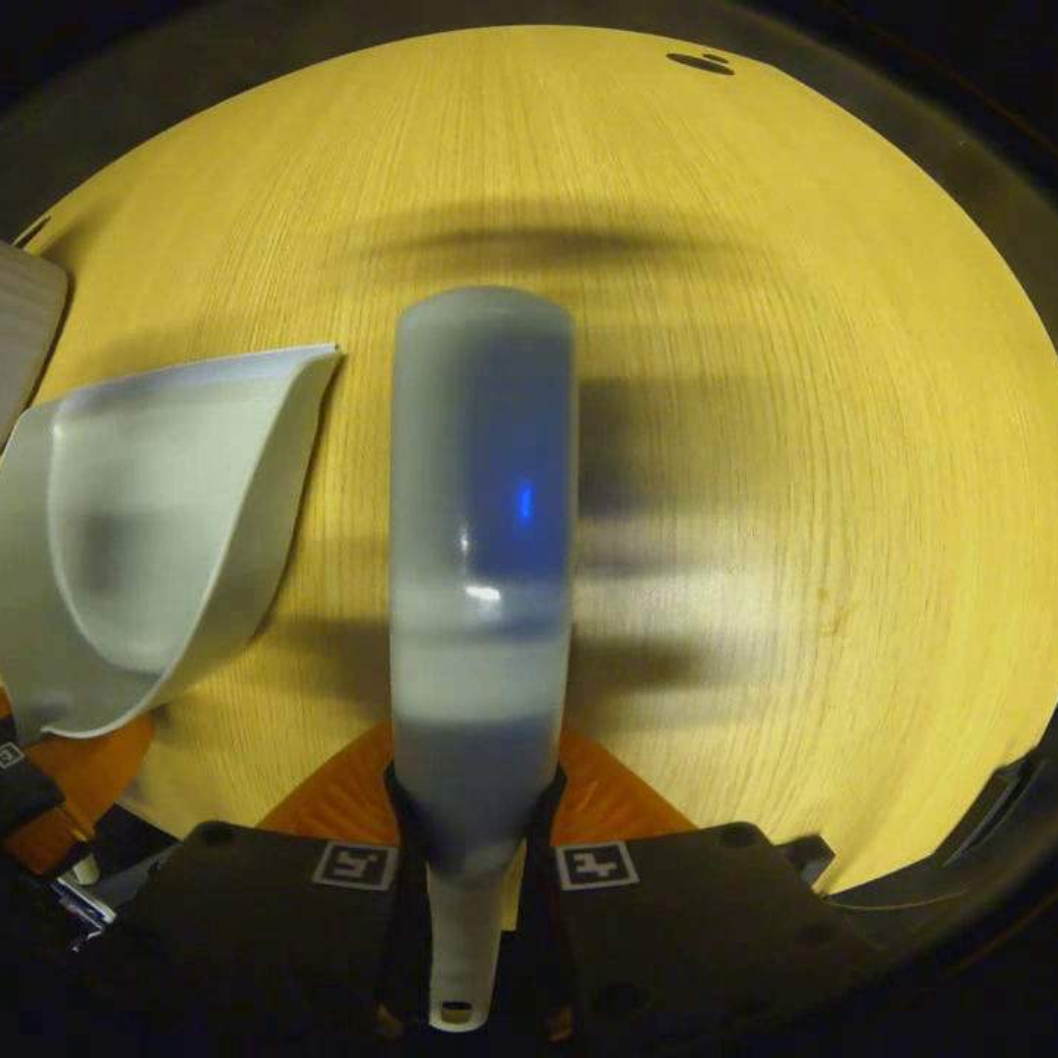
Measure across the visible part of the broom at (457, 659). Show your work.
True size ≈ 3.6 cm
Endpoints: (391, 659), (567, 659)
Apparent size = 567 - 391 = 176 px
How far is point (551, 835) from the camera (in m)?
0.07
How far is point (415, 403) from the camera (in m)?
0.09
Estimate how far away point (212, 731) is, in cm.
17.1
